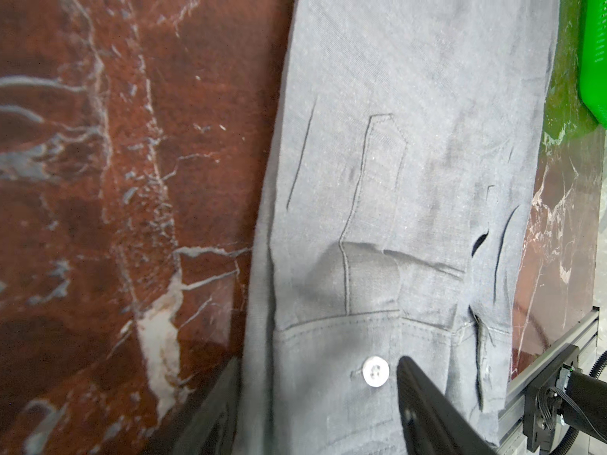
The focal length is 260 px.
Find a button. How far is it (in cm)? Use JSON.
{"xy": [375, 365], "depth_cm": 11.0}
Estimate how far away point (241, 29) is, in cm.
9.3
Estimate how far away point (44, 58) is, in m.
0.07
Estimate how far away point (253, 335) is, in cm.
9.3
